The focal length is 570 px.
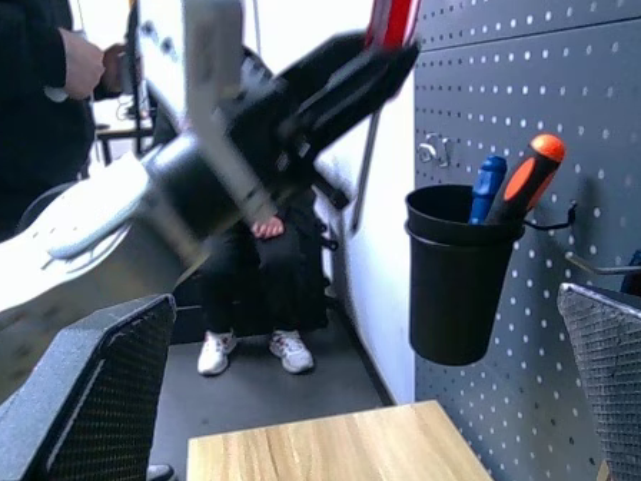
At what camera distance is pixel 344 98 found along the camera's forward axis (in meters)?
0.25

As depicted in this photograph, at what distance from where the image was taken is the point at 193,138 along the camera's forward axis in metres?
0.23

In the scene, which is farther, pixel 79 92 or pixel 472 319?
pixel 79 92

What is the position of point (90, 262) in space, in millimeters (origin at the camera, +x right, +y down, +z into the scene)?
(-90, 9, 218)

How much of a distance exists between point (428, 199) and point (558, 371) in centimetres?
16.6

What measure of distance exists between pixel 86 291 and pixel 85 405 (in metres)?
0.17

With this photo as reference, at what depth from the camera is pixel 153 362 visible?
3.54 inches

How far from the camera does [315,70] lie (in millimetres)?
271

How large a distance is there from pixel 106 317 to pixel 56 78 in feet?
2.97

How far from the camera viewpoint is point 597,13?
0.34 m

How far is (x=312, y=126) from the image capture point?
0.828 feet

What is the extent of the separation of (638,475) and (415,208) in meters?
0.34

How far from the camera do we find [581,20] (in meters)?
0.35

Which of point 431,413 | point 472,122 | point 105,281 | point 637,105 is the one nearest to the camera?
point 105,281

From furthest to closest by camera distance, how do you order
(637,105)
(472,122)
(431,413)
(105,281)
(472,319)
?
(431,413)
(472,122)
(472,319)
(637,105)
(105,281)

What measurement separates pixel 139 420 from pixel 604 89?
0.34 meters

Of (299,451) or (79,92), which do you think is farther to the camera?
(79,92)

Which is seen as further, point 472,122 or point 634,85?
point 472,122

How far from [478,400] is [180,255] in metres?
0.45

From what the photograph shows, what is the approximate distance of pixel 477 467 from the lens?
537 millimetres

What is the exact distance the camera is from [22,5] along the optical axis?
905mm

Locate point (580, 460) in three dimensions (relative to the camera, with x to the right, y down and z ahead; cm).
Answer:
(19.6, 16.6, 41.4)

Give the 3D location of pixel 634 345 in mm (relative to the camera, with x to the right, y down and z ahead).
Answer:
(47, 16, 83)
